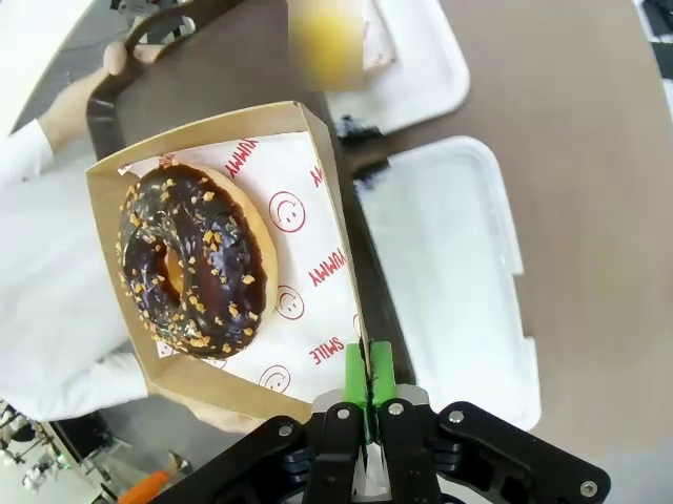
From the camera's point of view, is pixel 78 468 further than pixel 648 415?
Yes

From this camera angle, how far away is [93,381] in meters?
0.518

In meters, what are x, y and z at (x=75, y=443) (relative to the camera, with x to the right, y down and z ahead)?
(-3.050, 2.190, 3.336)

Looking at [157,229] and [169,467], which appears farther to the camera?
[169,467]

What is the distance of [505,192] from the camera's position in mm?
415

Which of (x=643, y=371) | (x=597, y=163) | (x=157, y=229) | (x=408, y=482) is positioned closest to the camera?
(x=408, y=482)

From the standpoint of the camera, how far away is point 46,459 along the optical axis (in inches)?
121.98

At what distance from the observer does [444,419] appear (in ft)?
0.325

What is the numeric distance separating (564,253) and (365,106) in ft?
1.037

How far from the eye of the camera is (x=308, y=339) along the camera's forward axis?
0.170 meters

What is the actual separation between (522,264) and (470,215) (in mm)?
97

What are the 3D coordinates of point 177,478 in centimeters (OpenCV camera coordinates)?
(-160.1, 224.3, 317.4)

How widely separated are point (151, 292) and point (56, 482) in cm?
539.9

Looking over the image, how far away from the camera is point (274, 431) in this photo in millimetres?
101

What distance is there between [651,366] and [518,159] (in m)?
0.386

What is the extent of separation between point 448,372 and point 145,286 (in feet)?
1.626

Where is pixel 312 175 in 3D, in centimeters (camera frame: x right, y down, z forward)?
(-0.9, -3.2, 14.6)

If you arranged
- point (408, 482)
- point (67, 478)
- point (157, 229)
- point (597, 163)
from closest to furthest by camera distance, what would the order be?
point (408, 482) < point (157, 229) < point (597, 163) < point (67, 478)

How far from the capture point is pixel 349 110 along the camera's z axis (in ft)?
1.488

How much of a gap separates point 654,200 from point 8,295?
0.893m

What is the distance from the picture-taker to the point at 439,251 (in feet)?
1.609

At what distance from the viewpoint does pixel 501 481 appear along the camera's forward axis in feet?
0.272

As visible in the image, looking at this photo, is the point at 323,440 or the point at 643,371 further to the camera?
the point at 643,371
